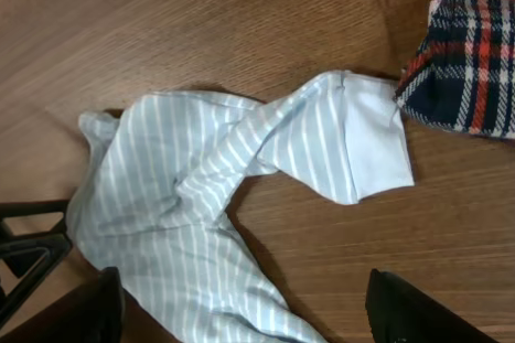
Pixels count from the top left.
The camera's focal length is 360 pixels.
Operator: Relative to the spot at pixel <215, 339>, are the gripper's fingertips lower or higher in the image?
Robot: Higher.
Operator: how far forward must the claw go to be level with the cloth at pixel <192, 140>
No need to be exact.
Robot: ~164 millimetres.
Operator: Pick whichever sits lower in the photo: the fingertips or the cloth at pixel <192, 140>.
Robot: The fingertips.
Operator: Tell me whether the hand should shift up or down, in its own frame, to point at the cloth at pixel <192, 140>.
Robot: Down.
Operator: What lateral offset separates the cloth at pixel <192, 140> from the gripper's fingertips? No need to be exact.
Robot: Left 45 millimetres.
